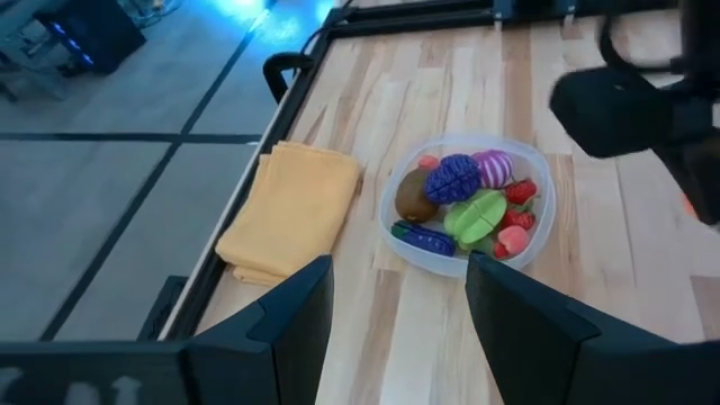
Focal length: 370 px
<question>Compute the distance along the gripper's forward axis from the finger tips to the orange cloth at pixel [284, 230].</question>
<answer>30.1 cm.</answer>
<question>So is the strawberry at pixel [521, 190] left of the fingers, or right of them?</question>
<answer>Right.</answer>
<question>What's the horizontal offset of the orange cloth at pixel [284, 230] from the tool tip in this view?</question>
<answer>10.6 cm to the left.</answer>
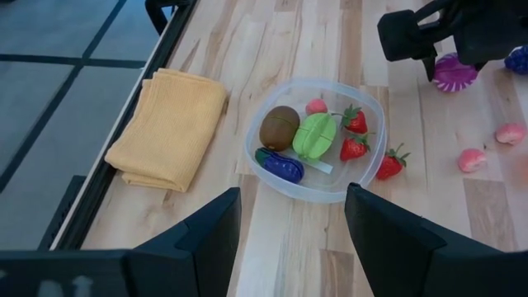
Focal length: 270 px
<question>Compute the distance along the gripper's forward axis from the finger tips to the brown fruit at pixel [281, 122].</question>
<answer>24.8 cm.</answer>
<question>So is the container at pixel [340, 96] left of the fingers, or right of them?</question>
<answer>Right.</answer>
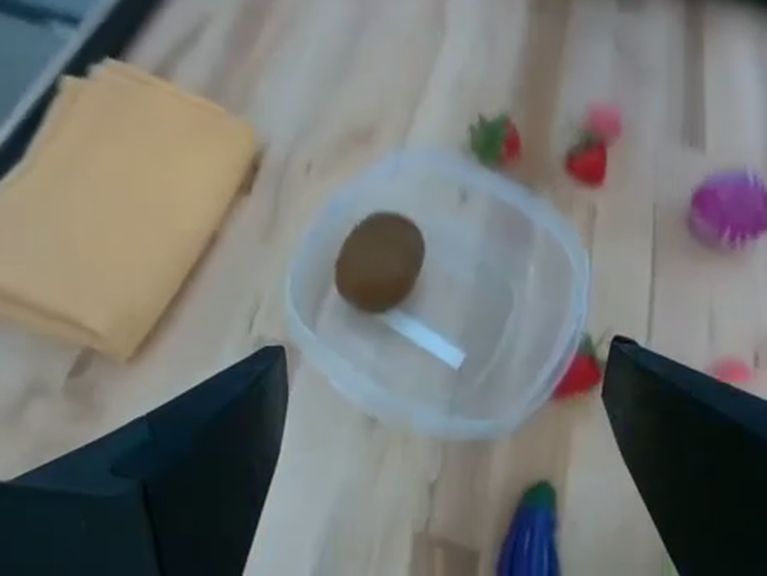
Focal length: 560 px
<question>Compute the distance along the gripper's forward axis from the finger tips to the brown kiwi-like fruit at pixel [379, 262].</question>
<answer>21.9 cm.</answer>
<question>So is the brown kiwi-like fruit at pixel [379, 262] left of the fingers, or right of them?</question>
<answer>Left.</answer>
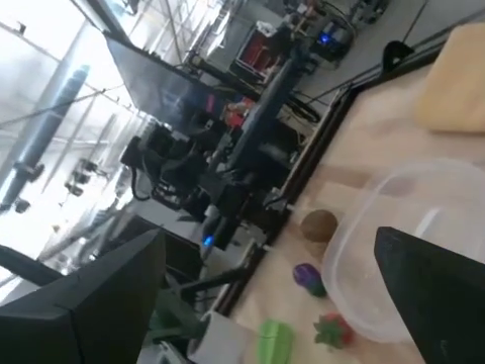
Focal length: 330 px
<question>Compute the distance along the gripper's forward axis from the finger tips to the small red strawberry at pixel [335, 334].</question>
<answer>17.5 cm.</answer>
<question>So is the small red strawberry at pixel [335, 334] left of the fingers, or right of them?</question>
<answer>Right.</answer>
